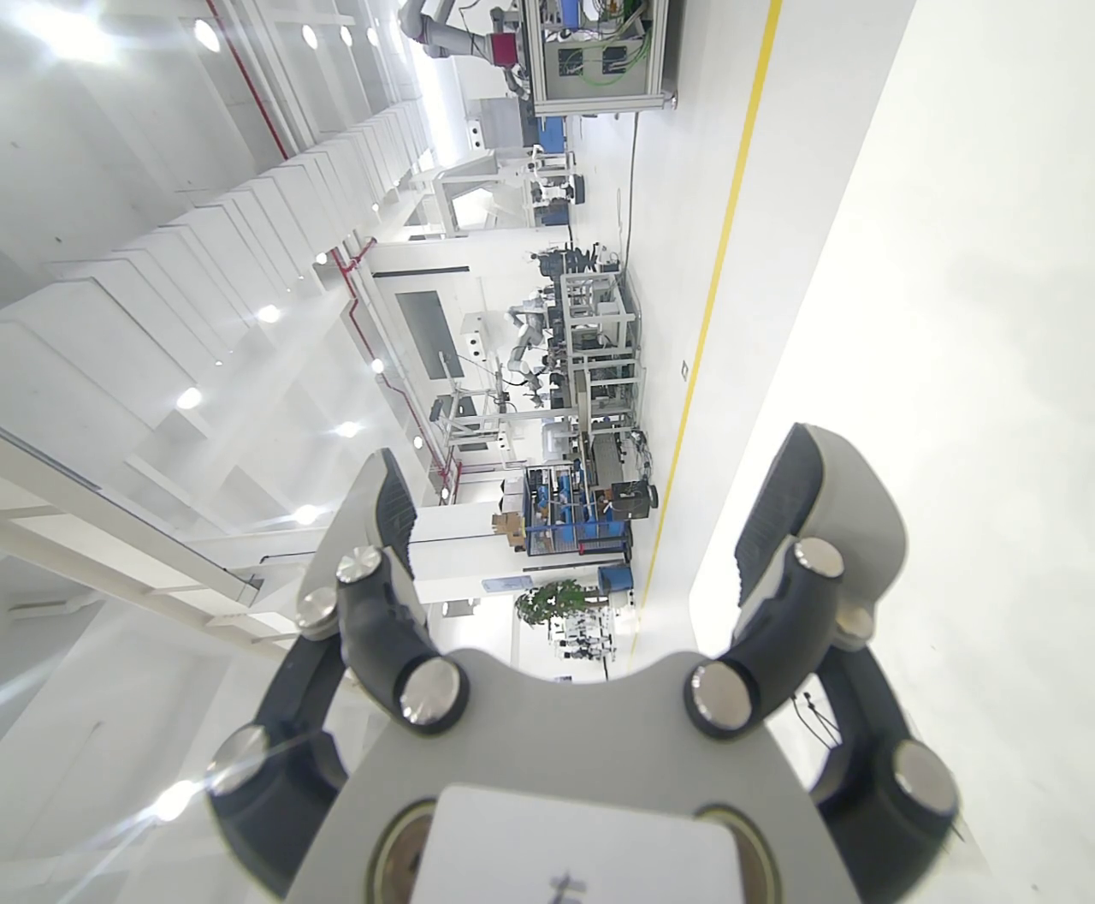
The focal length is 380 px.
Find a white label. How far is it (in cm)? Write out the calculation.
Pixel: (496, 846)
Endpoints: (427, 844), (734, 844)
Span in the image = 734 - 427 = 307 px
Physical span ≈ 3.6 cm
Distance = focal length · physical span / span in the image = 380 · 3.6 / 307 = 4.5 cm
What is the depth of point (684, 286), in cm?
262.4
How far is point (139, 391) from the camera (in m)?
3.24
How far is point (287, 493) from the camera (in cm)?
546.5
